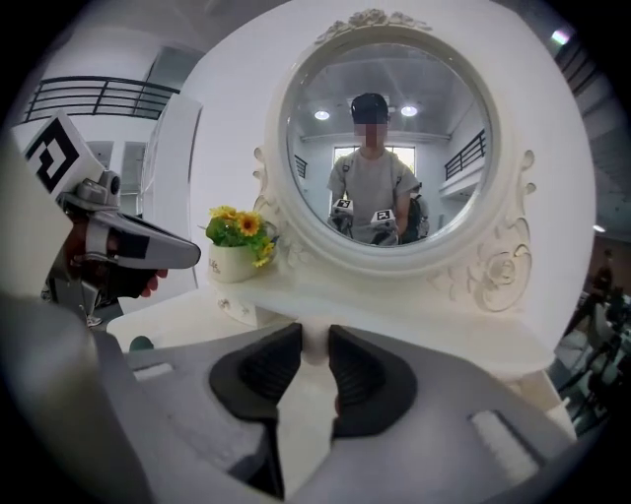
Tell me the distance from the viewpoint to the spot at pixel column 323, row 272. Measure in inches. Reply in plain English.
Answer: Roughly 12.5 in.
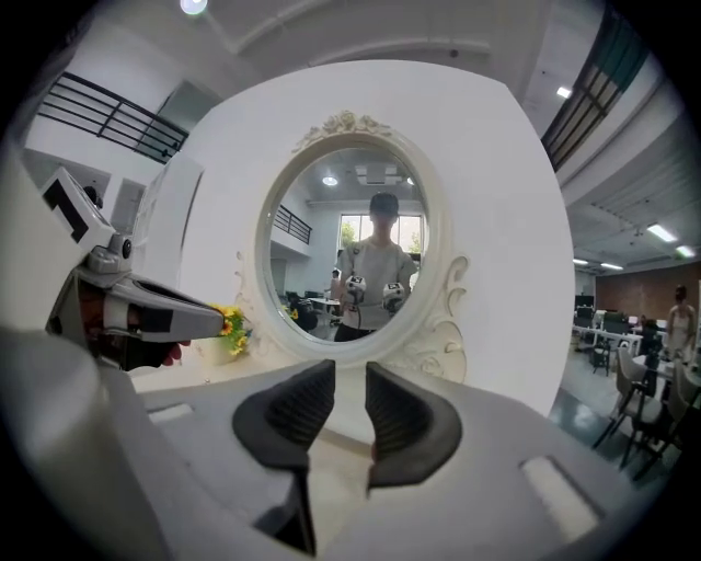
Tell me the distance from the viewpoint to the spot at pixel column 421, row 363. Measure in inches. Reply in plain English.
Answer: Roughly 11.5 in.
